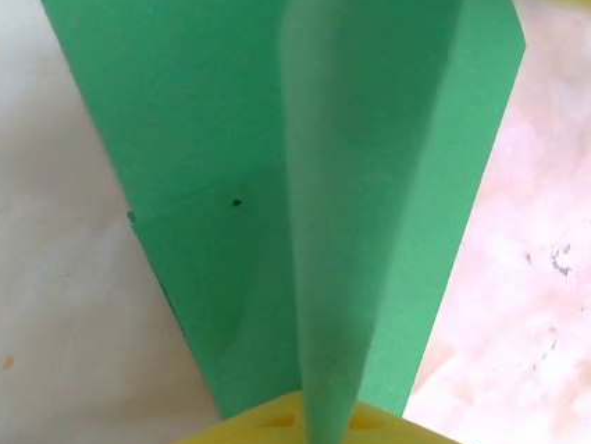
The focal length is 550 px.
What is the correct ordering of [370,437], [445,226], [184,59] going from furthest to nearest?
[445,226] → [184,59] → [370,437]

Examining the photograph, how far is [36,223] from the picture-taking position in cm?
8.8

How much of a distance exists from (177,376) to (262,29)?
65 millimetres

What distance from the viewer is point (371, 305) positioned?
11.2cm

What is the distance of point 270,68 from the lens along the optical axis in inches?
4.05

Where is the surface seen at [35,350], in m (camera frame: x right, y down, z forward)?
(-0.042, 0.020, 0.089)

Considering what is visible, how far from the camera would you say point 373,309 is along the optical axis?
11.2 centimetres

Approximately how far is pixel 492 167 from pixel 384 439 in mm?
73

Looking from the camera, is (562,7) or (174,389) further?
(562,7)

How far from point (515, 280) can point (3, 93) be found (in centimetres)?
11.1

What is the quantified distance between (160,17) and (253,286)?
5.0 centimetres

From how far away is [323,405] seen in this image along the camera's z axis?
0.082 metres

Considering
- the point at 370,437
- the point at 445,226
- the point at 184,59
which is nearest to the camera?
the point at 370,437

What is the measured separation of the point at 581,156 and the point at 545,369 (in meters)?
0.054

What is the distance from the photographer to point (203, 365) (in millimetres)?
100

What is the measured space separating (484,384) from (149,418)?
0.076m

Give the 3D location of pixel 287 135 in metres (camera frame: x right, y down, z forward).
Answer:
(-0.002, -0.016, 0.105)

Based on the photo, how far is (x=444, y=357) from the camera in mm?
121

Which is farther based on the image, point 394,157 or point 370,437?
point 394,157

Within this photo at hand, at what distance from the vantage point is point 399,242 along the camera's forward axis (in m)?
0.115

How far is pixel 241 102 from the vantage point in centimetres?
10.1

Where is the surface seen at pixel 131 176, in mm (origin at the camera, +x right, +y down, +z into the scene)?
(-28, -8, 93)

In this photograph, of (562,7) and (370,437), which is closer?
(370,437)
